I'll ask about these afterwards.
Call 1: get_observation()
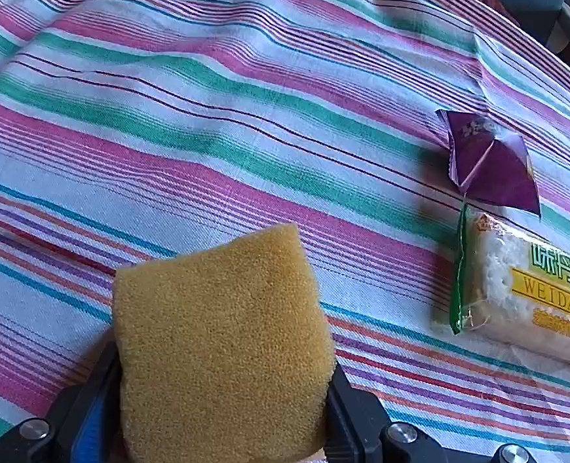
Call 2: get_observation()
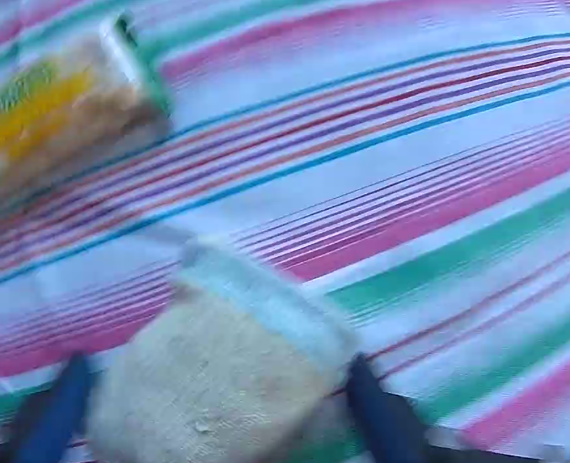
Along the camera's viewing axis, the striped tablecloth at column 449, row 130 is 15 cm out.
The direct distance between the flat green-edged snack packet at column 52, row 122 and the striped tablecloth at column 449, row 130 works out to 16 cm.
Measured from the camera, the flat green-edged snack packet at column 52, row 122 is 13 cm away.
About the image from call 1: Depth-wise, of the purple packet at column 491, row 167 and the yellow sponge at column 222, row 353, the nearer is the yellow sponge.
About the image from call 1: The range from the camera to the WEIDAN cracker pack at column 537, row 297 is 14 cm.
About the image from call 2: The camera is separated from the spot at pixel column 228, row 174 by 15 cm.
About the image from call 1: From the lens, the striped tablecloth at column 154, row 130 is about 16 cm away.
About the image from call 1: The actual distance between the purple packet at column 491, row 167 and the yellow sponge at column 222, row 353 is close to 15 cm.
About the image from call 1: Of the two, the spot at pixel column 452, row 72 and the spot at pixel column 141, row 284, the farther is the spot at pixel column 452, row 72.
